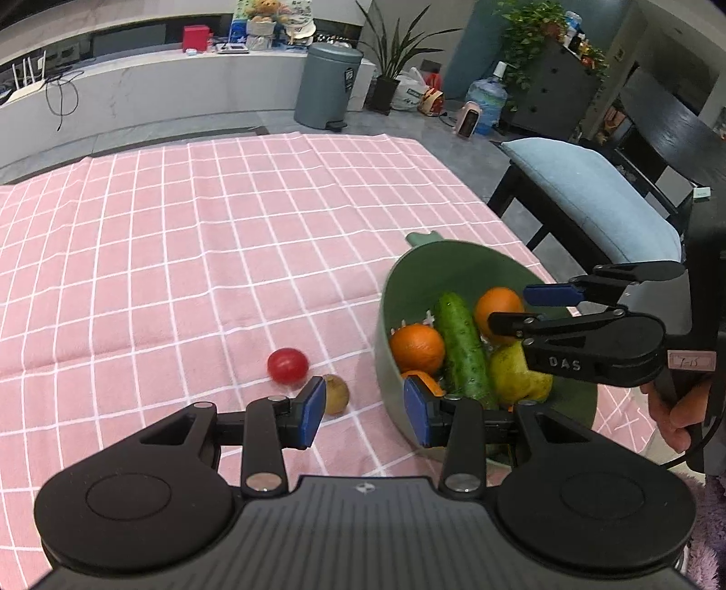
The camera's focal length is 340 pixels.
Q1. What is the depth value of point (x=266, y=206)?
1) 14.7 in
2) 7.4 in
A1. 1) 14.7 in

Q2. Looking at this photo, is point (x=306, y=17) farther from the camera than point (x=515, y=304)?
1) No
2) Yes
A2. 2) Yes

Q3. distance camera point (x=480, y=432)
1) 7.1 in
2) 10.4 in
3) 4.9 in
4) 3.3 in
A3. 4) 3.3 in

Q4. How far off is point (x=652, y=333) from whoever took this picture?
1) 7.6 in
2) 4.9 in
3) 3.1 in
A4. 2) 4.9 in

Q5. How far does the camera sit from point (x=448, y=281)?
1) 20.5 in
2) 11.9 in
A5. 2) 11.9 in

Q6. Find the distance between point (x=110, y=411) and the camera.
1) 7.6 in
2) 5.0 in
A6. 1) 7.6 in

